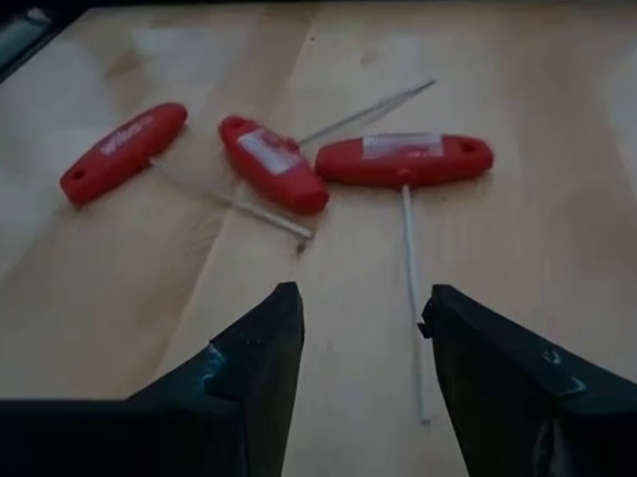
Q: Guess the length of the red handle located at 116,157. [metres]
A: ~0.075 m
